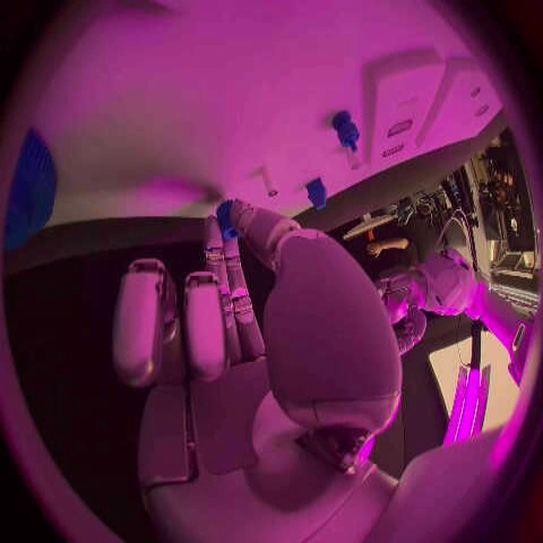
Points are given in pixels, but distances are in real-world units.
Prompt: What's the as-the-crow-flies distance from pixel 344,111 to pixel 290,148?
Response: 4.3 cm

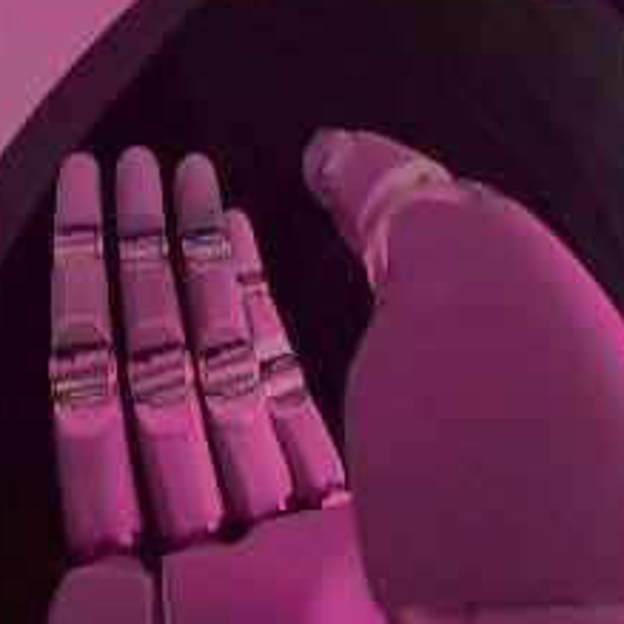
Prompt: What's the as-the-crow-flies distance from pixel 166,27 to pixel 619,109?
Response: 185.8 cm

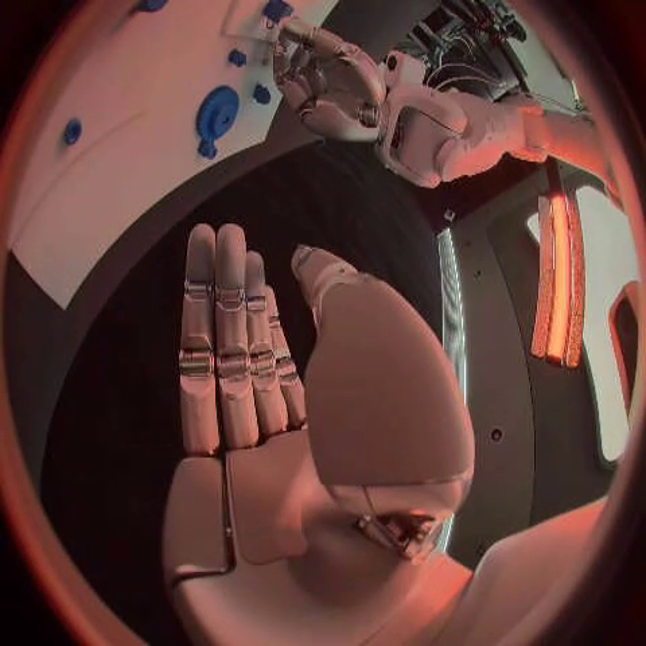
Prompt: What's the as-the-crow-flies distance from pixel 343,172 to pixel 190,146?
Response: 131.8 cm

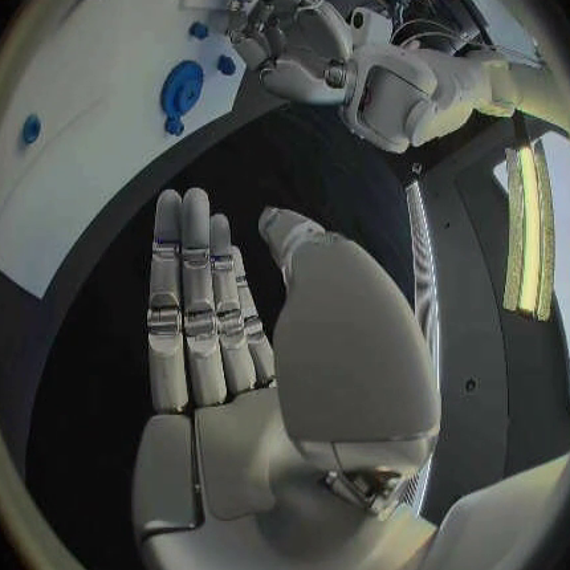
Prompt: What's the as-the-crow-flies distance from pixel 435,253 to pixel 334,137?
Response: 129.6 cm

